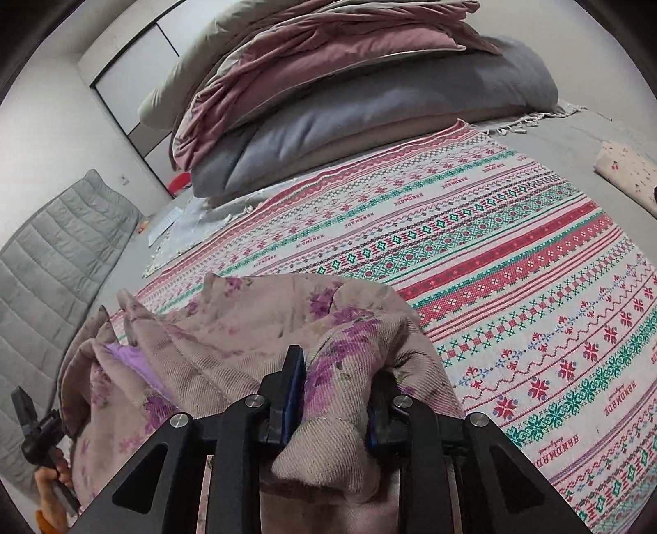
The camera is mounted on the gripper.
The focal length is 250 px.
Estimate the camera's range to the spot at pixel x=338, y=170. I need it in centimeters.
44.1 cm

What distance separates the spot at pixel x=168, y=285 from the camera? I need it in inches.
16.6 in

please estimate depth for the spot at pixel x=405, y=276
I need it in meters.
0.231 m

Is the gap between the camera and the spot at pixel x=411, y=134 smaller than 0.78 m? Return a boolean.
true

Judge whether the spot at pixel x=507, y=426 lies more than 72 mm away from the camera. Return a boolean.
true

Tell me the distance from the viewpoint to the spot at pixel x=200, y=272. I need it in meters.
0.396 m

